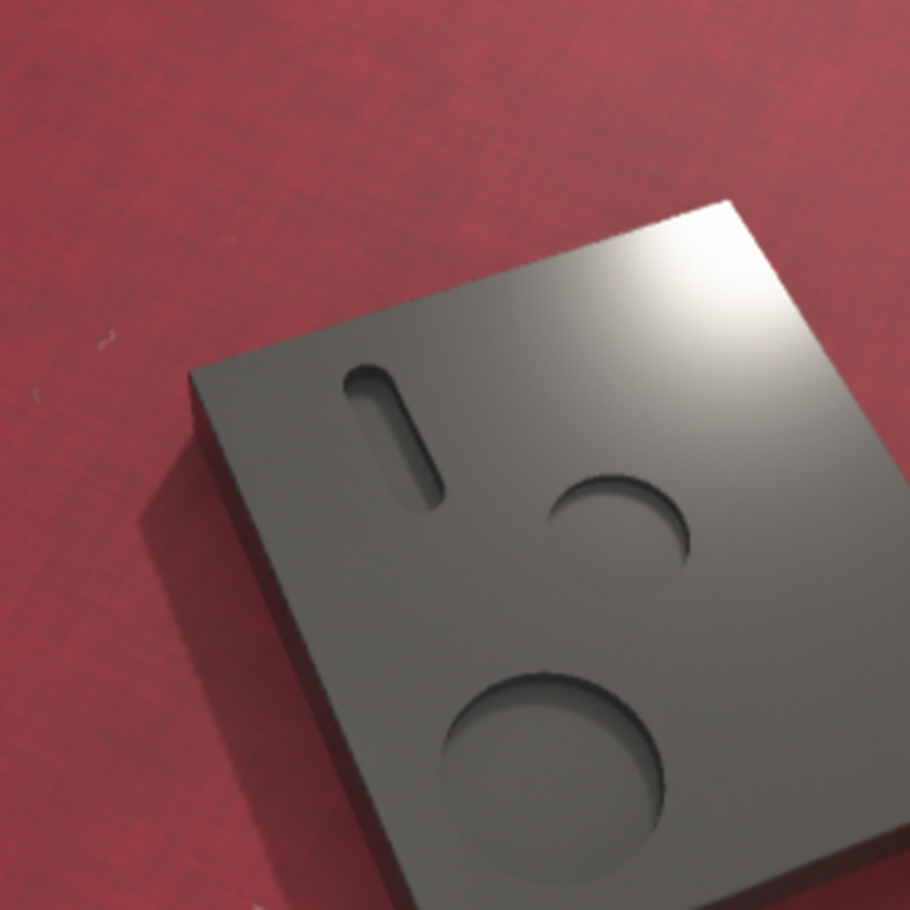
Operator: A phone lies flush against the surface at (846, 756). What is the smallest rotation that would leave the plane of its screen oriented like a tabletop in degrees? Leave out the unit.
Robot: 0
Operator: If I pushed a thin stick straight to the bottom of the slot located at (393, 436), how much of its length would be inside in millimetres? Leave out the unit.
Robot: 6
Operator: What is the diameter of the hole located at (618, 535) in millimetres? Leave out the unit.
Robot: 31
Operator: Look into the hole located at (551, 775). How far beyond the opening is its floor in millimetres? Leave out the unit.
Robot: 5
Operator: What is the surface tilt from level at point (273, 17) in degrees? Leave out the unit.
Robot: 0
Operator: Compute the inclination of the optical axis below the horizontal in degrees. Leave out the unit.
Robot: 58
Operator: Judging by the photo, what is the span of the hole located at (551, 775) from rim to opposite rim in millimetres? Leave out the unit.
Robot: 46
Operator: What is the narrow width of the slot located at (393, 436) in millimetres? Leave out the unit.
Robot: 12
